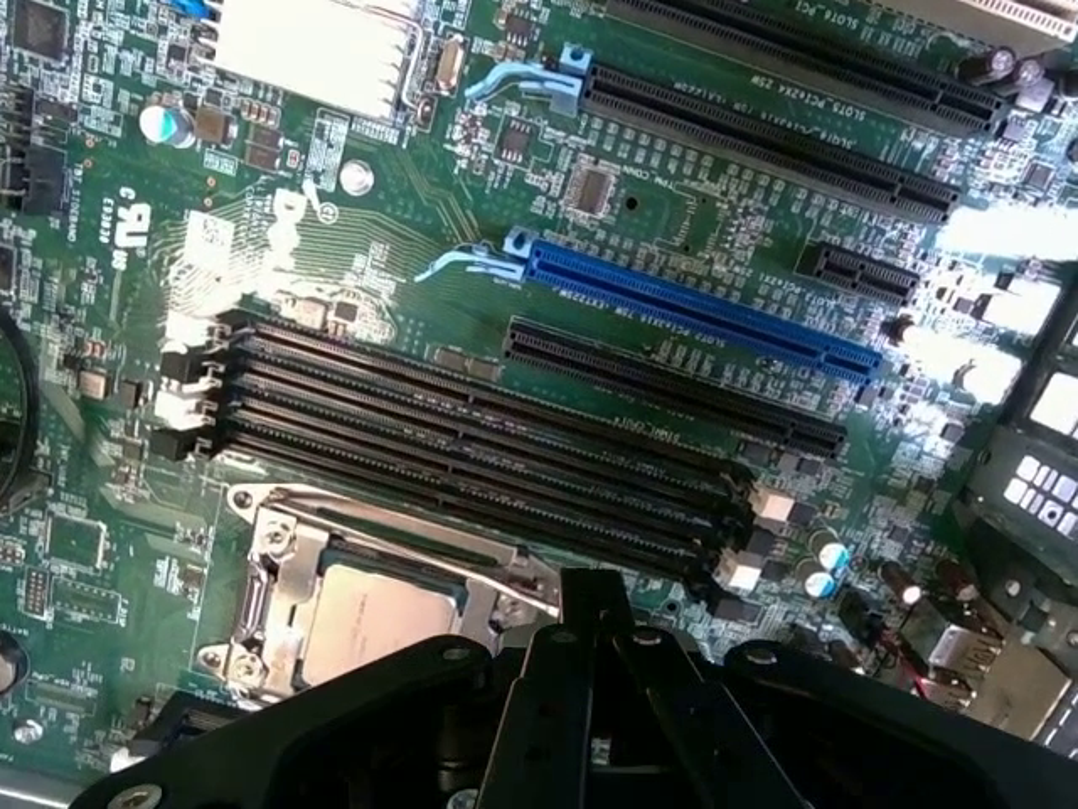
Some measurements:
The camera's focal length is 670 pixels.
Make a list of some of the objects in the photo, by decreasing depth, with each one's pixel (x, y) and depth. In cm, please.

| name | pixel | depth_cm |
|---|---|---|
| green motherboard | [191, 191] | 16.1 |
| silver heatsink | [352, 56] | 14.5 |

